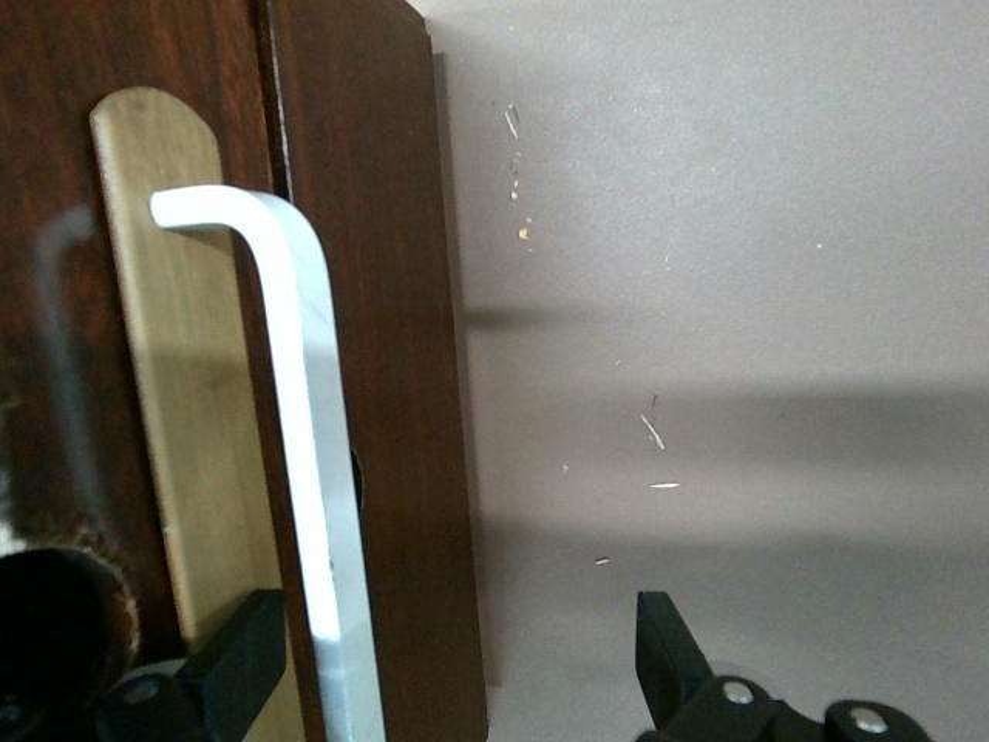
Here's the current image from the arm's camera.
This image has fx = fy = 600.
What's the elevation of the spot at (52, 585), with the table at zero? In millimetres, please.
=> It's 189 mm up.
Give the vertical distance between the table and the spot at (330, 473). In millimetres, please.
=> It's 156 mm up.
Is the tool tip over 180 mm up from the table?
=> No
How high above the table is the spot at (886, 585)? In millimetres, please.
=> Its height is 0 mm.
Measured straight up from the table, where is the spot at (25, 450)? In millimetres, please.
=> It's 190 mm up.
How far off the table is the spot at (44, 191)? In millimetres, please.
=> Its height is 178 mm.
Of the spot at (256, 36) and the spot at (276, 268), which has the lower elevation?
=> It's the spot at (256, 36).
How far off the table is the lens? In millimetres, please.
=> It's 253 mm up.
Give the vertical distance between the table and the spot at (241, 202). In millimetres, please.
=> Its height is 158 mm.
